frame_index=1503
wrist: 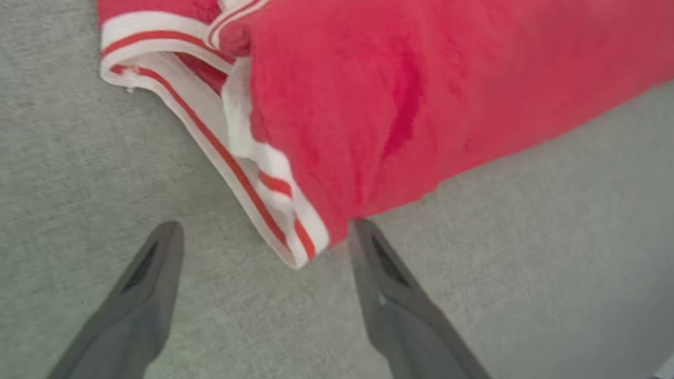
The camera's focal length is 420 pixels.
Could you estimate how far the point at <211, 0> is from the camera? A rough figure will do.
0.16 meters.
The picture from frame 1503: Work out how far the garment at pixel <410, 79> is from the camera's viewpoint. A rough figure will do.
0.15 meters.
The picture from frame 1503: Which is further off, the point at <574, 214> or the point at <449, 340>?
The point at <574, 214>.
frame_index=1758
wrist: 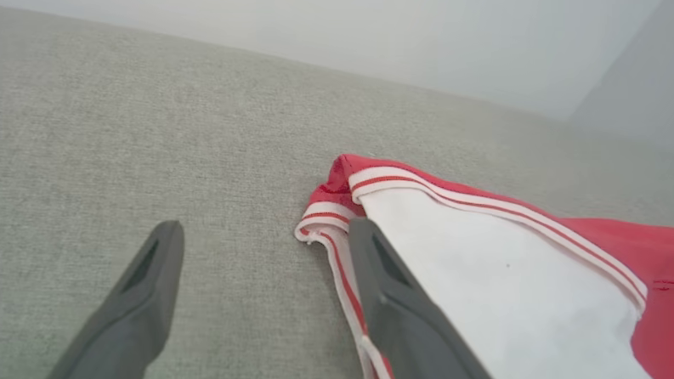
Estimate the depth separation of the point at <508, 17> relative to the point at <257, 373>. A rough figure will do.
0.49 meters.
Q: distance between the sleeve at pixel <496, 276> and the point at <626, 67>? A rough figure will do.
0.75 meters.
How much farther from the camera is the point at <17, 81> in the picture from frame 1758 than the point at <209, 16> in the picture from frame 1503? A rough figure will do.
0.08 meters.
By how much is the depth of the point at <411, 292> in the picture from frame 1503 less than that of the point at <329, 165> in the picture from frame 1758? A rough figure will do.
0.19 meters.
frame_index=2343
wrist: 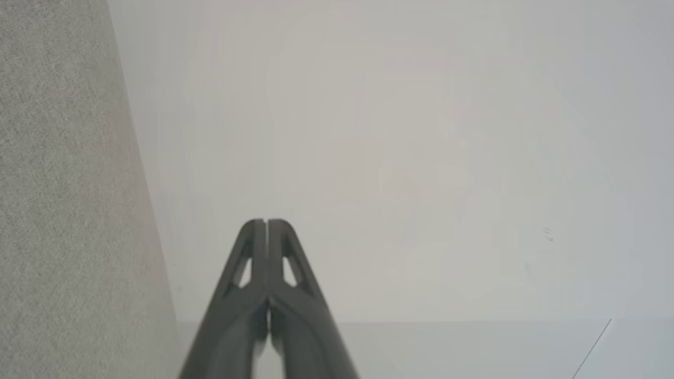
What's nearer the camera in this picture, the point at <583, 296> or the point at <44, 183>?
The point at <44, 183>.
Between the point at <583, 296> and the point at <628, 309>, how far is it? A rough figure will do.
0.09 meters.
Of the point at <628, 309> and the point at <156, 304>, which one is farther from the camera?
The point at <628, 309>.
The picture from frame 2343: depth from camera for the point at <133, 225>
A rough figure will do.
0.35 meters.
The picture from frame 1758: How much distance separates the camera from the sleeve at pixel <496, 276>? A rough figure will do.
0.20 meters.
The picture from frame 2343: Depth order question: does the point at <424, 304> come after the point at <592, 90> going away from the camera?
Yes.
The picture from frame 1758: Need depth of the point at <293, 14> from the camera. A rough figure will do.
0.57 meters.
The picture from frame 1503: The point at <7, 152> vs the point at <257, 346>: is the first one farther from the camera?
No.
